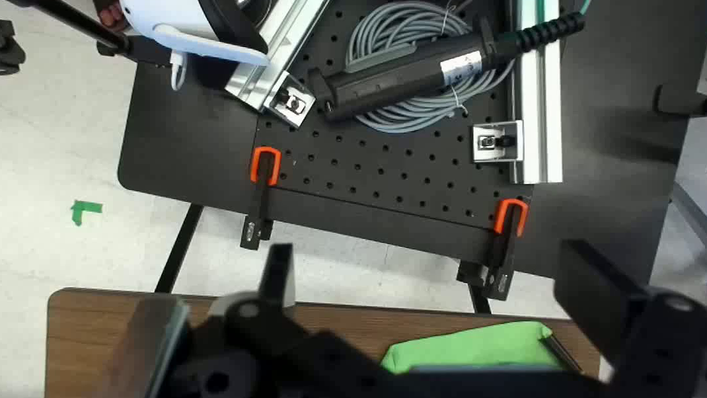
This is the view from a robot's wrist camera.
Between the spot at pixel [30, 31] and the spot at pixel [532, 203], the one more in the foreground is the spot at pixel [532, 203].
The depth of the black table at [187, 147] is 0.535 meters.
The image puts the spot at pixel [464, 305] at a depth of 1.303 meters.
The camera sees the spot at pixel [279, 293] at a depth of 0.124 meters.
